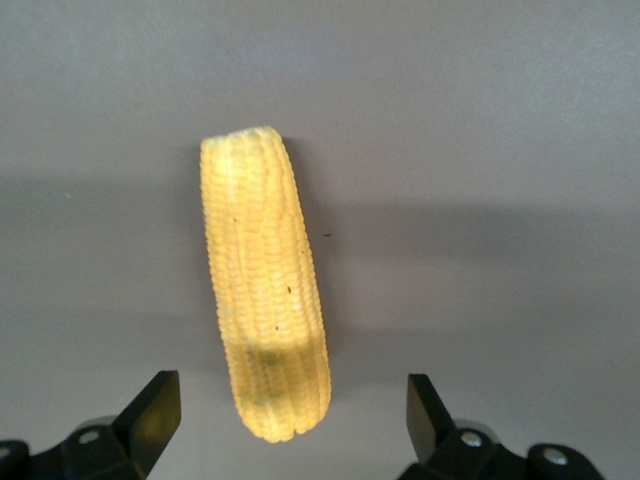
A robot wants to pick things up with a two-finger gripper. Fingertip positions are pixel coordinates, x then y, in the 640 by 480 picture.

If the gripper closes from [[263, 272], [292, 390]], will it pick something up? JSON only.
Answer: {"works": false, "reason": "too_narrow"}

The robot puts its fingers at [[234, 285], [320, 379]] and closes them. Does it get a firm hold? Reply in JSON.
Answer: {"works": false, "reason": "too_narrow"}

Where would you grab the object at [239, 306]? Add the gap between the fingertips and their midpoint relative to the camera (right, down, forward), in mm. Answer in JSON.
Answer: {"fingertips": [[202, 291], [339, 274]], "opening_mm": 70, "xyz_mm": [-26, 21, 197]}

